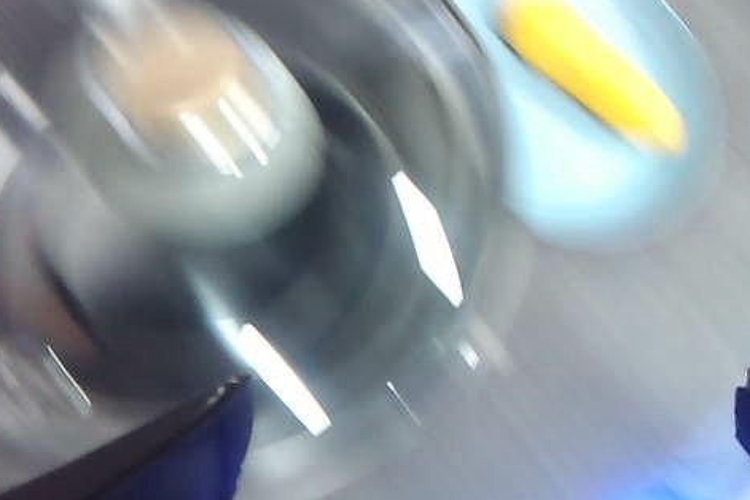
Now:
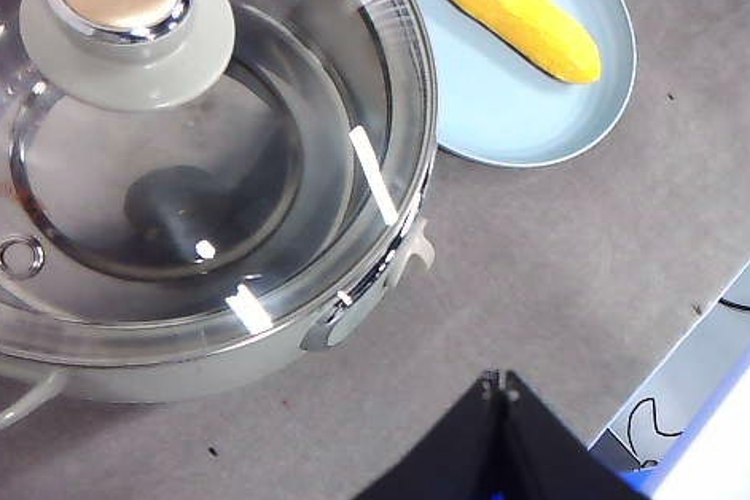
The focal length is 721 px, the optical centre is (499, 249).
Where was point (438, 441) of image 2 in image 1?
on the gripper
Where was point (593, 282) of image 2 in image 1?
[653, 358]
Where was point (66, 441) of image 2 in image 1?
out of view
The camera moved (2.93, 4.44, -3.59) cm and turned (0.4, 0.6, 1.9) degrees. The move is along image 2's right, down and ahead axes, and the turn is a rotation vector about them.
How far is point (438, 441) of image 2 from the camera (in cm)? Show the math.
Same point in image 1: it moves with the camera, so can't triangulate
Estimated depth ≈ 10.1 cm
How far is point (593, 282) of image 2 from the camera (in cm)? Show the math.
Same point in image 1: (653, 358)
Lens distortion: small
With the camera's turn undone = (653, 358) rotated by (-0.4, -0.6, -1.9) degrees = (649, 358)
Disparity in y = 358 - 282 = 76 px
Pixels from centre = 358 - 249 = 109 px
Depth = (focal length · move down - pixels from centre · move ahead) / disparity = (721 · 4.44 - 109 · (-3.59)) / 76 = (3201.24 - (-391.31)) / 76 = 3592.55 / 76 = 47.3 cm
